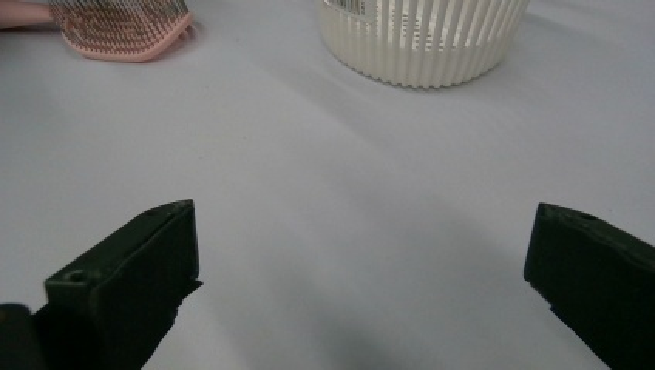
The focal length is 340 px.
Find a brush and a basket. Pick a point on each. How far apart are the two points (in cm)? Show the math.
Brush: at (122, 26), depth ~ 29.2 cm
Basket: at (420, 39), depth ~ 19.9 cm
Difference across the image ~ 24.0 cm
Depth difference = 29.2 - 19.9 = 9.3 cm
Straight-line distance = sqrt(difference across the image**2 + depth difference**2) = sqrt(24.0**2 + 9.3**2) = 25.7 cm
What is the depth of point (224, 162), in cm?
20.6
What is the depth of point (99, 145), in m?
0.226
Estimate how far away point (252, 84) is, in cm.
25.2
